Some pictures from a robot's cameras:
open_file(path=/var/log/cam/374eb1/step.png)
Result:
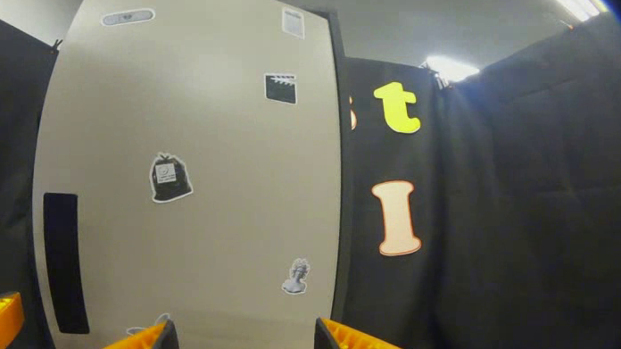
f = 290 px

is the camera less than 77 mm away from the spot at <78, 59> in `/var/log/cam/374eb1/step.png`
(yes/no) No
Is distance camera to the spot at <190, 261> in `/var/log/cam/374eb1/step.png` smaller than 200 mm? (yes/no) No
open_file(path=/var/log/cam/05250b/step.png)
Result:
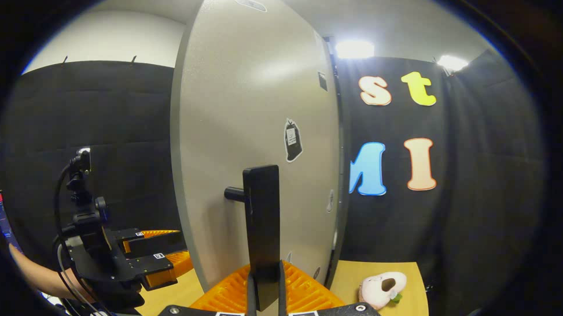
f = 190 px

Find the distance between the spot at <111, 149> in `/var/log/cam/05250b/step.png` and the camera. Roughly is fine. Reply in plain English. In camera coordinates, the spot at <111, 149> in `/var/log/cam/05250b/step.png` has a depth of 935 mm.
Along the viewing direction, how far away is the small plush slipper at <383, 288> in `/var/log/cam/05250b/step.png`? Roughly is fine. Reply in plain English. The camera's distance to the small plush slipper at <383, 288> in `/var/log/cam/05250b/step.png` comes out to 390 mm.
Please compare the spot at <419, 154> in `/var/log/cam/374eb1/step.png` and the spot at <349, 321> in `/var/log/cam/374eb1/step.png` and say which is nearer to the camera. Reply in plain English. Of the spot at <419, 154> in `/var/log/cam/374eb1/step.png` and the spot at <349, 321> in `/var/log/cam/374eb1/step.png`, the one in front from the camera's view is the spot at <349, 321> in `/var/log/cam/374eb1/step.png`.
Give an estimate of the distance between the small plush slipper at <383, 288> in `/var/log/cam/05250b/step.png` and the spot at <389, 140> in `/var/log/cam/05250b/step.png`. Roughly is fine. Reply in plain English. A string stretched from the small plush slipper at <383, 288> in `/var/log/cam/05250b/step.png` to the spot at <389, 140> in `/var/log/cam/05250b/step.png` would measure 814 mm.
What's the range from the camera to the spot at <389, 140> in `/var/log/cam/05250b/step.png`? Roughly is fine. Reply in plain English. The camera's distance to the spot at <389, 140> in `/var/log/cam/05250b/step.png` comes out to 898 mm.
